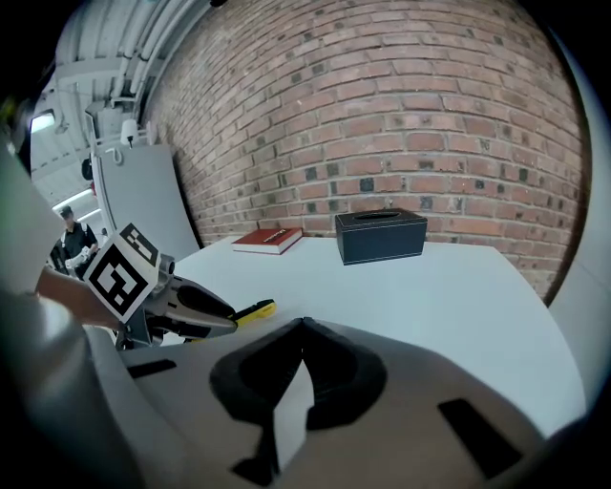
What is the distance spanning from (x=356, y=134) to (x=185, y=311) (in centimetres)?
52.9

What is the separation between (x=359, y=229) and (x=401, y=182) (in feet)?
0.725

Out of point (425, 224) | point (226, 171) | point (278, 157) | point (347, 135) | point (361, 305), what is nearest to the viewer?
point (361, 305)

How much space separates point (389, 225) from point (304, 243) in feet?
0.952

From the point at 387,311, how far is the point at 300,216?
43.3 cm

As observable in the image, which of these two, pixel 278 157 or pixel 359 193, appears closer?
pixel 359 193

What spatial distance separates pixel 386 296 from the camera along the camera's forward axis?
0.221 meters

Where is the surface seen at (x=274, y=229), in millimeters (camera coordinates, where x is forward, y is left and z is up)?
(599, 135, 64)

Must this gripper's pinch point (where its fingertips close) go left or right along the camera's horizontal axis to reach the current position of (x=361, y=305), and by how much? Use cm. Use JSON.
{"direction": "right", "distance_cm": 9.7}

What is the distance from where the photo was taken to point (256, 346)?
0.064 m

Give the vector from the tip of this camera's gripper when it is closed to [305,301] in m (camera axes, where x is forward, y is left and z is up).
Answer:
(0.146, -0.006, -0.050)

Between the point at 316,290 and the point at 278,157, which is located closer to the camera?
the point at 316,290

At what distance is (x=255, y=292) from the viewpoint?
298mm

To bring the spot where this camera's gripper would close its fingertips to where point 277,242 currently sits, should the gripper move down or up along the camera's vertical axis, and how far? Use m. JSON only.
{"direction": "up", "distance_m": 0.062}

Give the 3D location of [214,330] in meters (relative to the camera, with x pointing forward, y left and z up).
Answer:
(0.146, 0.115, -0.107)

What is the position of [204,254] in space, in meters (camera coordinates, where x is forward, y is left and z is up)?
(0.592, 0.475, -0.045)

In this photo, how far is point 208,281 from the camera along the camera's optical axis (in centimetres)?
37.2

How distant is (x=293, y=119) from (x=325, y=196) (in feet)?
0.929

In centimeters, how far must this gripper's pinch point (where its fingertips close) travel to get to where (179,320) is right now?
13.3

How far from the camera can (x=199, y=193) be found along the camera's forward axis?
782 millimetres

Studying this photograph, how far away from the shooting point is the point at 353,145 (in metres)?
0.358

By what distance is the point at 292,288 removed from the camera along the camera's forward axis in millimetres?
292

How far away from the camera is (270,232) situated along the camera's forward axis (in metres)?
0.568

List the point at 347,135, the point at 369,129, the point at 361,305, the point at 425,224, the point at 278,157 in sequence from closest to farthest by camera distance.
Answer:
1. the point at 361,305
2. the point at 425,224
3. the point at 369,129
4. the point at 347,135
5. the point at 278,157

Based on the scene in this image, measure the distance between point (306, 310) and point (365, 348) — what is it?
0.181m

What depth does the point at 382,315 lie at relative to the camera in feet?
0.623

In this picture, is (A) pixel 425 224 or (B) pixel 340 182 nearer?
(A) pixel 425 224
